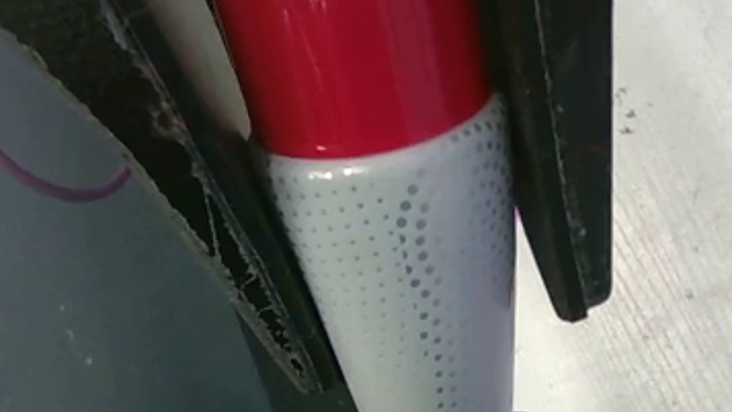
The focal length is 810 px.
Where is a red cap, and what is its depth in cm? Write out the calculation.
Pixel: (345, 3)
Opposite edges: (233, 54), (476, 5)
Apparent span = √((476 - 233)² + (54 - 5)²) = 248 px
Real span ≈ 2.4 cm
Distance = focal length · real span / apparent span = 810 · 2.4 / 248 = 7.8 cm
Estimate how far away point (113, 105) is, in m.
0.072
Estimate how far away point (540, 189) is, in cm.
8.9
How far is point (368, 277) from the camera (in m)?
0.088
